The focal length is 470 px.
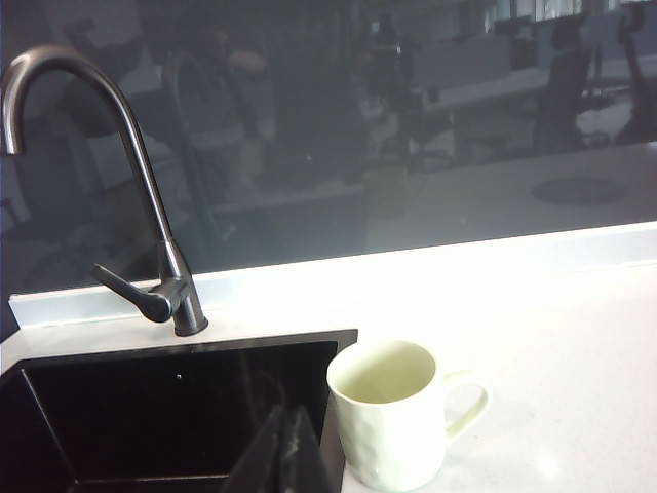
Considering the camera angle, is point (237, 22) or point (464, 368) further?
point (237, 22)

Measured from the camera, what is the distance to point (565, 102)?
1.997 ft

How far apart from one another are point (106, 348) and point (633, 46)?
0.81 m

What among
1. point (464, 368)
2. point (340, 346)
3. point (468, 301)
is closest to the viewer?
point (464, 368)

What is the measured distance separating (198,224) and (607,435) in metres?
0.57

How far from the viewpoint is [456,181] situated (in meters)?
0.66

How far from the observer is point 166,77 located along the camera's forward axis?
640 mm

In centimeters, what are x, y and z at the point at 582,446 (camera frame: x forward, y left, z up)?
(38.2, -20.2, -16.4)

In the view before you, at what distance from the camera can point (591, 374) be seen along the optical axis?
0.46 meters

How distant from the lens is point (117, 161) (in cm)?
69.2

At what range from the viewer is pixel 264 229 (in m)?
0.70

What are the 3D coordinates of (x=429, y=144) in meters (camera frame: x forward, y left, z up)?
(0.642, -0.131, 0.138)

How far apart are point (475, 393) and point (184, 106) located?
52.2 cm

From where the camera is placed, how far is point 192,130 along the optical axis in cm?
66.3

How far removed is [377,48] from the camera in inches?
23.88

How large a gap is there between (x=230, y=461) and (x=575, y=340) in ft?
1.46

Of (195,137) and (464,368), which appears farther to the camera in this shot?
(195,137)

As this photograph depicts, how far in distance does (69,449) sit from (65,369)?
5.16 inches

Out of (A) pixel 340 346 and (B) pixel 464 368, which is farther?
(A) pixel 340 346

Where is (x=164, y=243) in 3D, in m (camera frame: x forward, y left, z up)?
(0.639, 0.232, 0.002)

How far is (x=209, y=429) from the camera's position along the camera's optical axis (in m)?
0.61

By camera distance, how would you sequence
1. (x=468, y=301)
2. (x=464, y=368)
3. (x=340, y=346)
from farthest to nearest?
(x=468, y=301), (x=340, y=346), (x=464, y=368)

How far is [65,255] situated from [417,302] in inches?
22.07
